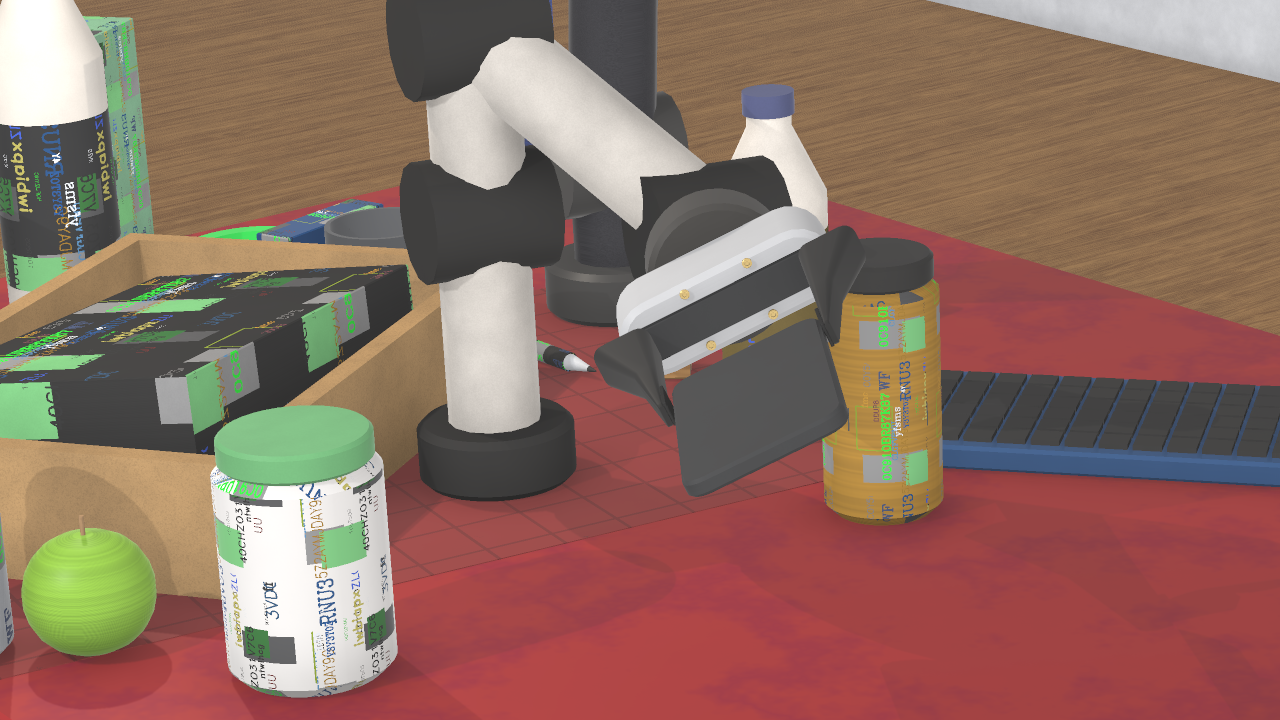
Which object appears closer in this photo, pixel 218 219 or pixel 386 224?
pixel 386 224

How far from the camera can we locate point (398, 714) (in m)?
1.59

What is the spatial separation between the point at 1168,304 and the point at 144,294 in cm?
64.9

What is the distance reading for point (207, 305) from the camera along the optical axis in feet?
6.39

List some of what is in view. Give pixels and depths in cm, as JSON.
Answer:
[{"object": "jar", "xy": [888, 390], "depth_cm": 175.8}, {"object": "box", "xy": [191, 354], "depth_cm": 180.1}]

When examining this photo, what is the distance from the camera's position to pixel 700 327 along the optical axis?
1623 millimetres

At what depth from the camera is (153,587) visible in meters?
1.67

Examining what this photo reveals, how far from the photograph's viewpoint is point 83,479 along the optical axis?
5.705 feet

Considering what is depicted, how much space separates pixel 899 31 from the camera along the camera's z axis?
18.796 feet

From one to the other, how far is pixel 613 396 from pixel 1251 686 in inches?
21.70

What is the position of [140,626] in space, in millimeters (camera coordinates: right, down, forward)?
(-249, 133, 1659)

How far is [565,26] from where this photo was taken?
5891mm

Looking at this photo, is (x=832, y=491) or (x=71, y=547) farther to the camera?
(x=832, y=491)

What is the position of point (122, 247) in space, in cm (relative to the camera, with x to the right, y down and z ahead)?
(-32.6, -7.1, 209.9)

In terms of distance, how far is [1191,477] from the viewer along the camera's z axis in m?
1.82

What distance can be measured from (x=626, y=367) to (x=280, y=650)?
21.5cm

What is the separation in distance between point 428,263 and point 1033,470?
35.4 centimetres
